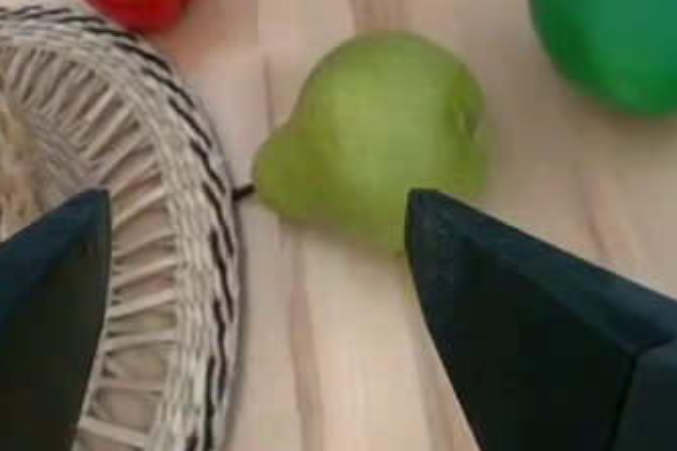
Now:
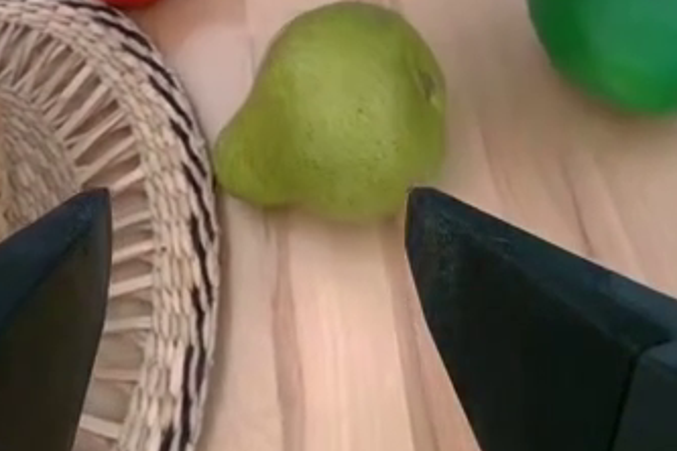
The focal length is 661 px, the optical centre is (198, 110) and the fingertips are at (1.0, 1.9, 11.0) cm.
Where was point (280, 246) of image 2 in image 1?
[295, 257]
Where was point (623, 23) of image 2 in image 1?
[625, 28]
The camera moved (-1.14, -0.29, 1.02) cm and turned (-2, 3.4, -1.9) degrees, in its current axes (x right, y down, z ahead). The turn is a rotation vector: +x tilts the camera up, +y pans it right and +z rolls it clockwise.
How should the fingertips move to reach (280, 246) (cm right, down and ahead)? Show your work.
Same point in image 1: (295, 257)
Lens distortion: small
Corrected for the turn = (295, 257) rotated by (2, -3.4, 1.9) degrees = (250, 235)
Shift in x = 250 - 280 = -30 px
Pixels from centre = 250 - 198 = 52 px
Depth = (focal length × move right - pixels from centre × move ahead) / shift = (661 × (-1.14) - 52 × 1.02) / (-30) = (-753.54 - 53.04) / (-30) = -806.58 / (-30) = 26.9 cm
Right of the camera = (x - centre x) × depth / focal length = (280 - 198) × 26.9 / 661 = 3.3 cm
Down from the camera = (y - centre y) × depth / focal length = (246 - 110) × 26.9 / 661 = 5.5 cm
From the fingertips = (right, down, depth) - fingertips = (3.3, 5.5, 26.9) - (1.0, 1.9, 11.0) = (2.3, 3.6, 15.9) cm
Would closing now pinch that exact spot? no
